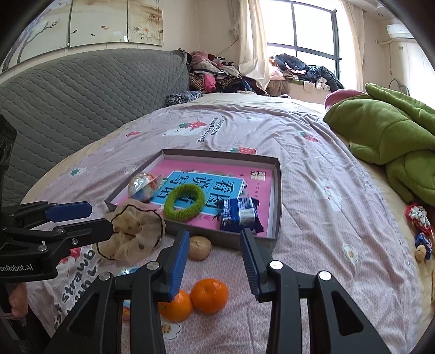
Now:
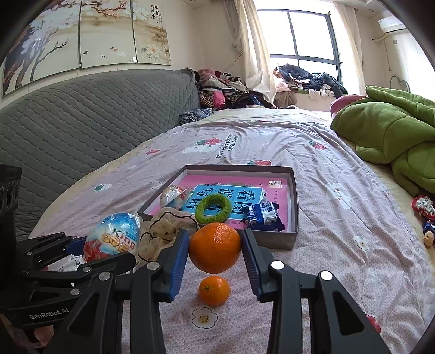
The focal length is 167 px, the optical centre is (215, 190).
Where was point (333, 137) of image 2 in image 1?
[326, 129]
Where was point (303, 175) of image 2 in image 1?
[290, 167]
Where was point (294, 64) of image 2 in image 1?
[291, 54]
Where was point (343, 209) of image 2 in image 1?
[333, 211]
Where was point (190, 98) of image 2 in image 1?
[179, 80]
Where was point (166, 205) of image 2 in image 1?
[133, 194]
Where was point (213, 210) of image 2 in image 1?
[185, 202]
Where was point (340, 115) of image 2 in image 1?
[335, 109]
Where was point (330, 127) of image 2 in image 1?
[324, 119]
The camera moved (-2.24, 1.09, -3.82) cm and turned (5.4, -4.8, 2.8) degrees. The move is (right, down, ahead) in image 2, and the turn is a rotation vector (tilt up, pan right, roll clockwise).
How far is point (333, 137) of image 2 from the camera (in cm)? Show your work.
Match in image 1: (326, 129)
Lens distortion: too large to triangulate
Depth ≈ 54.1 cm
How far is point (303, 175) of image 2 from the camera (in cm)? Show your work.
Match in image 1: (290, 167)
Lens distortion: too large to triangulate
Depth ≈ 39.9 cm
